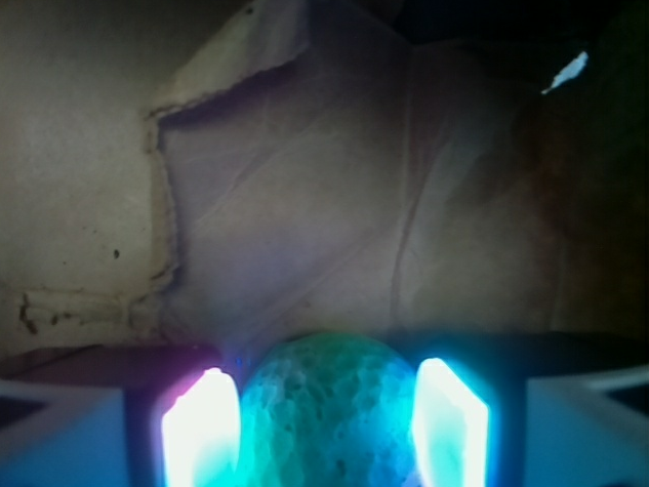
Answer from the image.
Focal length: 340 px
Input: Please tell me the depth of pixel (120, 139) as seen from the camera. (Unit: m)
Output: 0.094 m.
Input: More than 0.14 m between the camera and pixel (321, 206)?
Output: No.
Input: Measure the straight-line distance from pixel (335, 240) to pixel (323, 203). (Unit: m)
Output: 0.012 m.
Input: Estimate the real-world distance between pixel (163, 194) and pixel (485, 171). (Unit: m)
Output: 0.098 m.
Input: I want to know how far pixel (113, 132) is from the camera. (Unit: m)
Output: 0.094 m.
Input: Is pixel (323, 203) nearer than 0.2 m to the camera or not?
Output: Yes.
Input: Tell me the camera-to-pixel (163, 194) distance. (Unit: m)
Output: 0.096 m.
